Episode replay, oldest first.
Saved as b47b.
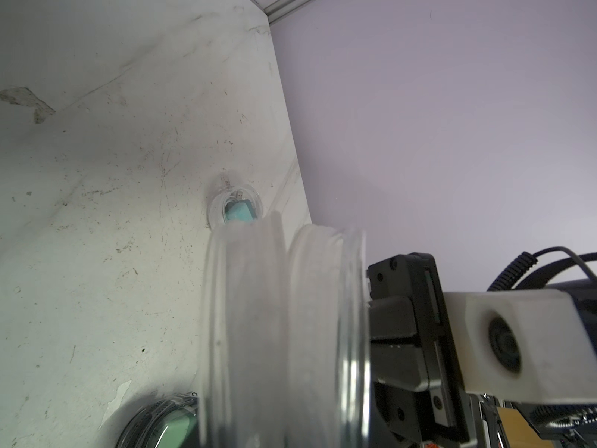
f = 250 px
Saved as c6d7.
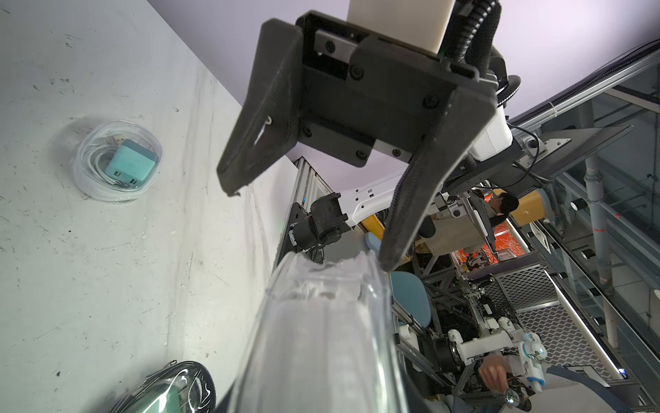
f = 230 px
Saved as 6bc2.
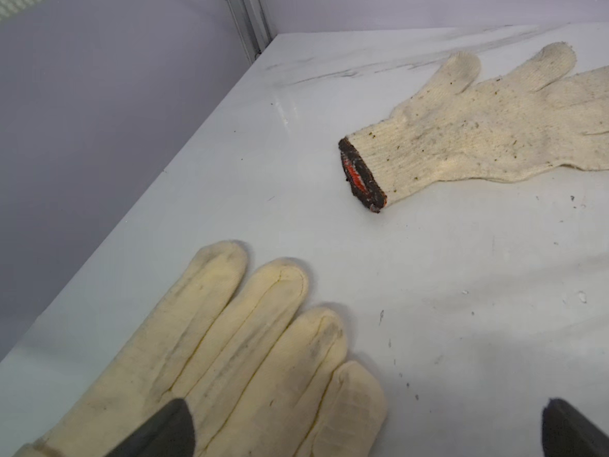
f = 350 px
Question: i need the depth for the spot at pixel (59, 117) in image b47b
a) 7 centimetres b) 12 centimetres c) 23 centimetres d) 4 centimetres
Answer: c

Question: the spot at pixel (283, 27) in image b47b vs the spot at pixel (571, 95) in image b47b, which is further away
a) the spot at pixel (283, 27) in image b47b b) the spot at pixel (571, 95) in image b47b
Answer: a

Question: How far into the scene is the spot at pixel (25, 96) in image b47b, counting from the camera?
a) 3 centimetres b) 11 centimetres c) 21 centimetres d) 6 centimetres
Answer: c

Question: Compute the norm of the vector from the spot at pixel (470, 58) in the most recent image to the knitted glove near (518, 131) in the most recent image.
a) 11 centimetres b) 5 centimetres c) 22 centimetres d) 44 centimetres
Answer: a

